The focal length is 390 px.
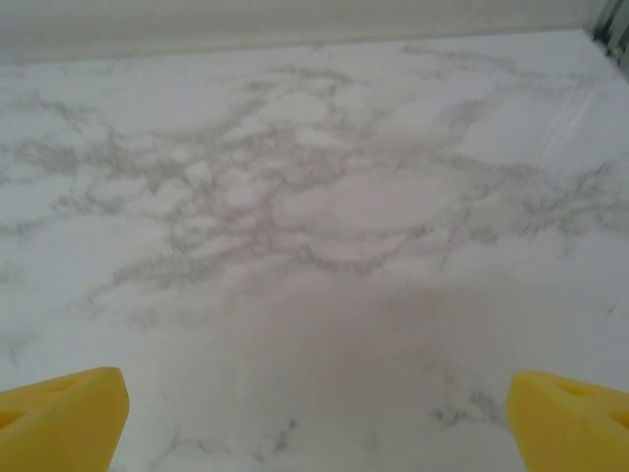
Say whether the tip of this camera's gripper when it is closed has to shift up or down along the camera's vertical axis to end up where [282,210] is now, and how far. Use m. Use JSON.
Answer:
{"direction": "up", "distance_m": 0.052}

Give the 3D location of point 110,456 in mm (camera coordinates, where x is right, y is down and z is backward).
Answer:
(-48, 51, -89)

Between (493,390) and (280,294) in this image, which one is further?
(280,294)

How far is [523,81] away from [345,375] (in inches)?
11.56

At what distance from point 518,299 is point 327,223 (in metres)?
0.118

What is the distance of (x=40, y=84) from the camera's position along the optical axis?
0.368 meters

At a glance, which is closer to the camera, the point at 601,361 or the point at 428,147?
the point at 601,361

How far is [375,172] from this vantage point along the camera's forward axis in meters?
0.271

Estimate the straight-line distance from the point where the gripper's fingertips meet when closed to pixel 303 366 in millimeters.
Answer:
104

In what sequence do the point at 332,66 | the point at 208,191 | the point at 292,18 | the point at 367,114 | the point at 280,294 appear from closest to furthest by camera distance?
the point at 280,294 < the point at 208,191 < the point at 367,114 < the point at 332,66 < the point at 292,18

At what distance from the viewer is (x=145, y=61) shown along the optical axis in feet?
1.255

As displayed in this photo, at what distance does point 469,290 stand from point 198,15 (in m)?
0.379

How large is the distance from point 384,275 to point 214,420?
11.6 cm

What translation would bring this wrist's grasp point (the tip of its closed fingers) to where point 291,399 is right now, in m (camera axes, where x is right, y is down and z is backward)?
(-0.013, 0.043, -0.090)

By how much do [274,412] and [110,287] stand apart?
0.407 feet

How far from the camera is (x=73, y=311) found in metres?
0.219

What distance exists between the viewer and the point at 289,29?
1.336 feet

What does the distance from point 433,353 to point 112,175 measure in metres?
0.253

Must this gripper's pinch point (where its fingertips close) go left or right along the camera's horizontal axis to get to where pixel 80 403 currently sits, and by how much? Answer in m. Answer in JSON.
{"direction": "left", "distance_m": 0.049}

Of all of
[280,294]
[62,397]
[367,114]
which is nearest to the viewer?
[62,397]

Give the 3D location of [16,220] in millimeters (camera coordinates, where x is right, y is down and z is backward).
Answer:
(-208, -10, -263)

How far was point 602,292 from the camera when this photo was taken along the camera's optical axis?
0.680 ft

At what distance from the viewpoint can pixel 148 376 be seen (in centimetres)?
19.4

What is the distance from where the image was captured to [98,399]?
0.271 ft

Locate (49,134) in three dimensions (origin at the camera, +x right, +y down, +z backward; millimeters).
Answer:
(-224, -85, -319)

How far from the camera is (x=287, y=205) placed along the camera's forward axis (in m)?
0.257

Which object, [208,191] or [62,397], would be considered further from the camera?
[208,191]
